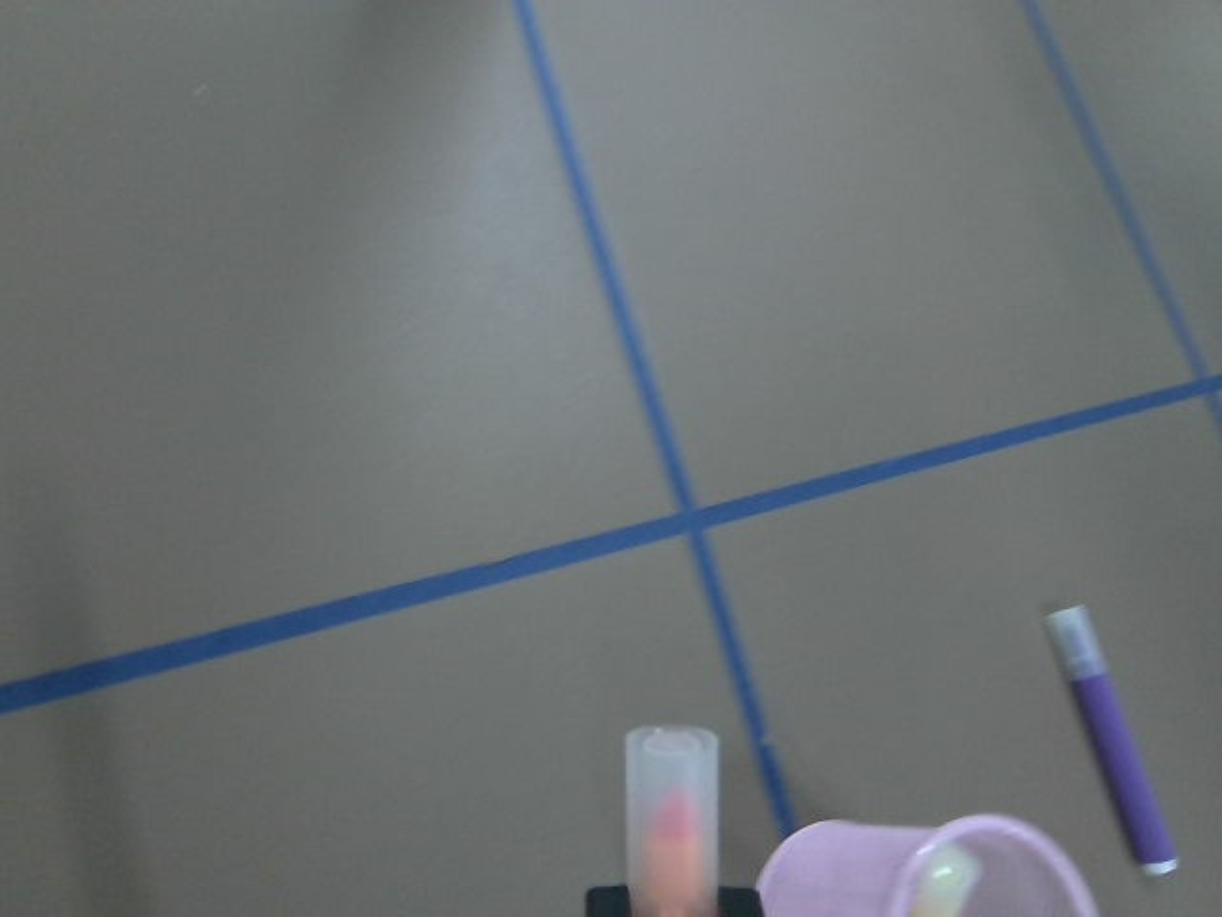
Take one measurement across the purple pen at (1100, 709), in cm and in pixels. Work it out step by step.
Actual size ~ 13.8 cm
Edge pixels: (1064, 611), (1162, 874)
Apparent size = sqrt((1162 - 1064)**2 + (874 - 611)**2) = 281 px
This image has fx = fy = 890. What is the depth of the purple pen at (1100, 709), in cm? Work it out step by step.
Distance from the camera = focal length * actual size / apparent size = 890 * 13.8 / 281 = 43.7 cm
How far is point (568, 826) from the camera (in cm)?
35.7
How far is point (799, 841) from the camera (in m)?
0.37
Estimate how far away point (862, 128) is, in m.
0.55
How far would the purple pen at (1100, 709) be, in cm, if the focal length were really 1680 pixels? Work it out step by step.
Distance from the camera = focal length * actual size / apparent size = 1680 * 13.8 / 281 = 82.5 cm
